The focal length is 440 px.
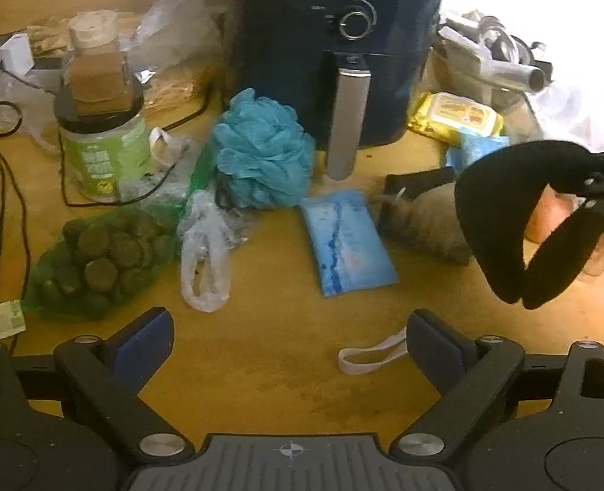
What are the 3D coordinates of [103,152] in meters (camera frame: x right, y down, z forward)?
(-0.192, -0.087, 0.387)

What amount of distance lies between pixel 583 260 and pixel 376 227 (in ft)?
0.77

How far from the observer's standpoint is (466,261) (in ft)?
1.45

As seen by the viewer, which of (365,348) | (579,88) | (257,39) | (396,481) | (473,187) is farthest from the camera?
(579,88)

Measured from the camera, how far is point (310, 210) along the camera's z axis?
17.76 inches

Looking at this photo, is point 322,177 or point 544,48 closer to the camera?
point 322,177

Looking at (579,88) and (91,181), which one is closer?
(91,181)

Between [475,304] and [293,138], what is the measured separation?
0.816 feet

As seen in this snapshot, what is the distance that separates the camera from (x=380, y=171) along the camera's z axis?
525mm

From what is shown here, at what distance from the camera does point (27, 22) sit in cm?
60.2

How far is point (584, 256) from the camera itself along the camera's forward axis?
0.825ft

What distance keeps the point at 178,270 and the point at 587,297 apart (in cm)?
46.4

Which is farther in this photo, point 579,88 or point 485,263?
point 579,88

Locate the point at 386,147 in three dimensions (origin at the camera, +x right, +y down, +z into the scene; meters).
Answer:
(0.110, -0.127, 0.554)

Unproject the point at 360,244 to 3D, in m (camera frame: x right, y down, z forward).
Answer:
(0.059, -0.001, 0.435)

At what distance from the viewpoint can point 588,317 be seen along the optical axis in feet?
1.41

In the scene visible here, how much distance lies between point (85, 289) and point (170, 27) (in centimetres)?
40.8

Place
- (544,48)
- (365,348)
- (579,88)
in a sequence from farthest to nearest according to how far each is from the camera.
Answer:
(544,48)
(579,88)
(365,348)

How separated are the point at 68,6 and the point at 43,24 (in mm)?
88

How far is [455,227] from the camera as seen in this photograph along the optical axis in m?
0.42

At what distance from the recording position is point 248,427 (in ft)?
1.07

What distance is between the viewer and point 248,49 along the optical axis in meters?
0.43

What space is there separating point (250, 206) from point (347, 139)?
12.0 centimetres
